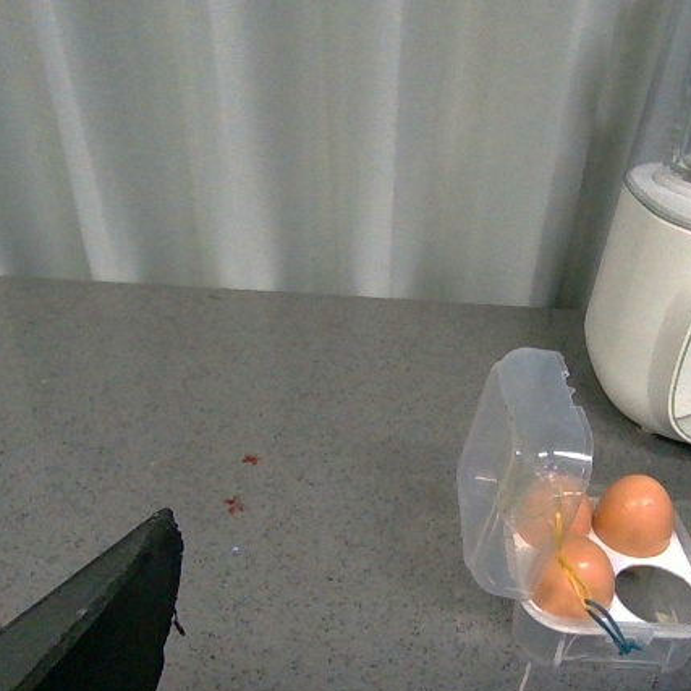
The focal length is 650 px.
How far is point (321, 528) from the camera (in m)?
0.400
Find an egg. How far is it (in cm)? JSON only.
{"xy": [633, 518], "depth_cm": 34.4}
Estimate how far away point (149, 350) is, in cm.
58.1
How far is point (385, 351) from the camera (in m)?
0.601
